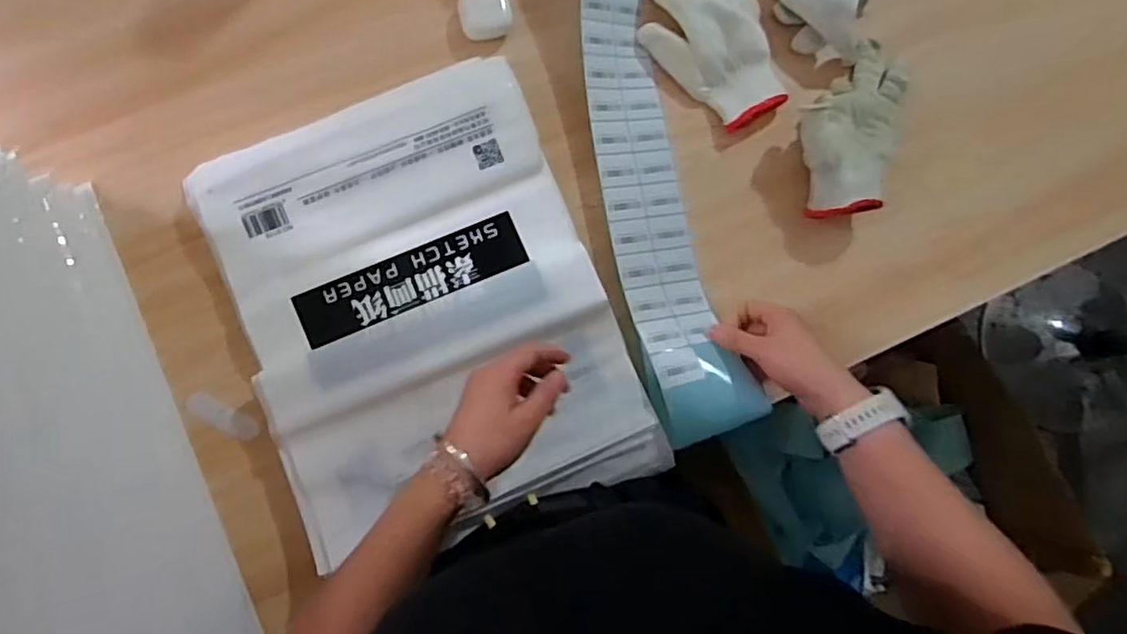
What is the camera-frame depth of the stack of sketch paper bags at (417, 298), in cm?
54.6
